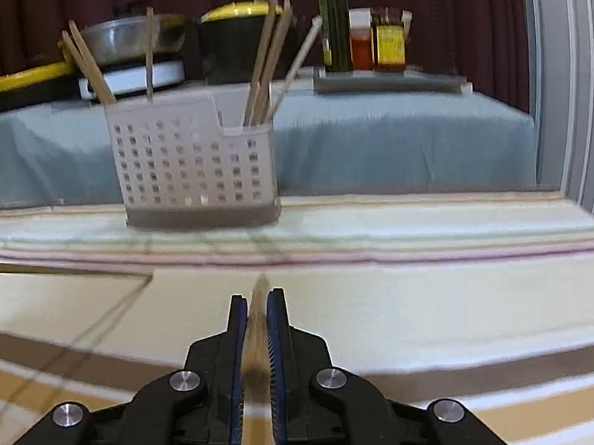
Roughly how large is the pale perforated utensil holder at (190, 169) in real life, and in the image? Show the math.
Real size ≈ 15.2 cm
Edges: (186, 90), (198, 228)
Size in pixels = √((198 - 186)² + (228 - 90)²) = 139 px
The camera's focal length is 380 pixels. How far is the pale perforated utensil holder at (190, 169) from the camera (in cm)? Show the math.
Depth = focal length · real size / size in pixels = 380 · 15.2 / 139 = 41.6 cm
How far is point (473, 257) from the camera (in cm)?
30.1
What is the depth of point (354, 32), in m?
0.690
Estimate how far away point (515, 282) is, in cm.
25.5
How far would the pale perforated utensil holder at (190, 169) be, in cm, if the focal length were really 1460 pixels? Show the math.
Depth = focal length · real size / size in pixels = 1460 · 15.2 / 139 = 159.7 cm
